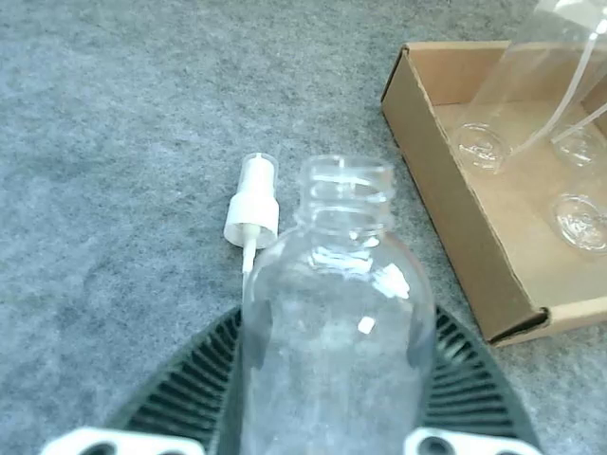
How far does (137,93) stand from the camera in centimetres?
22.7

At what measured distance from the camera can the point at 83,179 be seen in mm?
195

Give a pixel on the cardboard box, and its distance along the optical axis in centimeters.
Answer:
(446,190), 19.8 centimeters

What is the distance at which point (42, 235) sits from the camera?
178 millimetres

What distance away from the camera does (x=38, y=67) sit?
0.738ft

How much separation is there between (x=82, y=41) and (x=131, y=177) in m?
0.102

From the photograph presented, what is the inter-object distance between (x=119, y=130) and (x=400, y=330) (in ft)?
0.575

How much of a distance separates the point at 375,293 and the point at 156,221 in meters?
0.120

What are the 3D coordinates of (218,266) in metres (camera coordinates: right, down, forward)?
(-0.042, 0.017, 0.184)

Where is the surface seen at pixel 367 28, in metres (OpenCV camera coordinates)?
(0.036, -0.136, 0.293)

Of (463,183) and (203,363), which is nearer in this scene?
(203,363)

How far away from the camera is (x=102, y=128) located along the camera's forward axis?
0.211m

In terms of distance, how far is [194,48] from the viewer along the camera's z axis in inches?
9.97

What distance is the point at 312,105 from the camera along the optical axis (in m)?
0.245

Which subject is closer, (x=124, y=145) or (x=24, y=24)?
(x=124, y=145)

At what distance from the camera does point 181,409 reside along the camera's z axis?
0.089m

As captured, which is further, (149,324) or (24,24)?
(24,24)

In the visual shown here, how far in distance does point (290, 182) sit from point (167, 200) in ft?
0.194

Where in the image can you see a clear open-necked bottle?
(337, 285)
